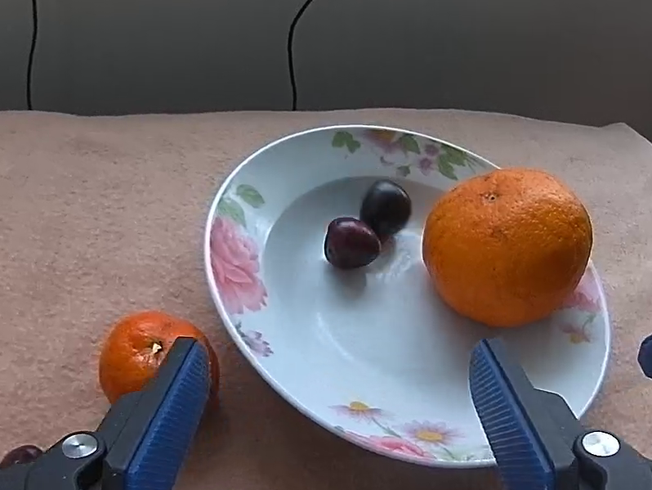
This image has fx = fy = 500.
The vector from the orange at pixel x=506, y=241 to the dark cherry at pixel x=351, y=245 has a length of 68mm.
In reality, the dark cherry at pixel x=351, y=245 is 25mm wide.
